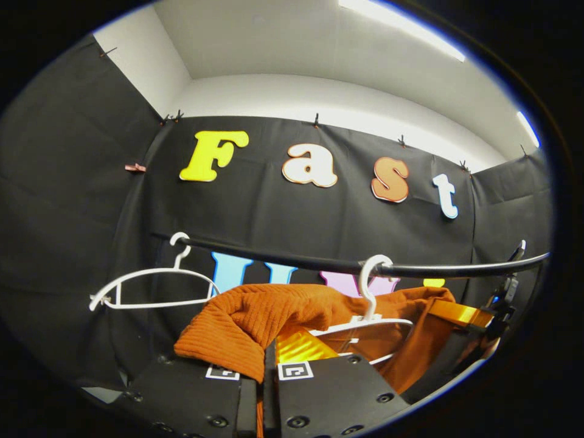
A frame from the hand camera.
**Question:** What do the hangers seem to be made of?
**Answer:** White plastic

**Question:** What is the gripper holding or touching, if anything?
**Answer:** The orange-brown ribbed garment

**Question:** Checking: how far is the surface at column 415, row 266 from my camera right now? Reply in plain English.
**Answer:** From the lens, the surface at column 415, row 266 is about 0.188 metres away.

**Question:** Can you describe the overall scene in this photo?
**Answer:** A wide, round-edged view shows a black rail with white hangers in front of walls covered in black cloth. An orange-brown ribbed garment is on one of the hangers, with the black gripper at the bottom of the view. Large colourful letters on the cloth spell "Fast", with more letters partly hidden below, and there are bright lights on the ceiling.

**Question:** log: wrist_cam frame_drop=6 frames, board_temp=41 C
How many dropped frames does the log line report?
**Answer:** The log line reports 6 dropped frames.

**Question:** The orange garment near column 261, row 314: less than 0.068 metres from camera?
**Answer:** No

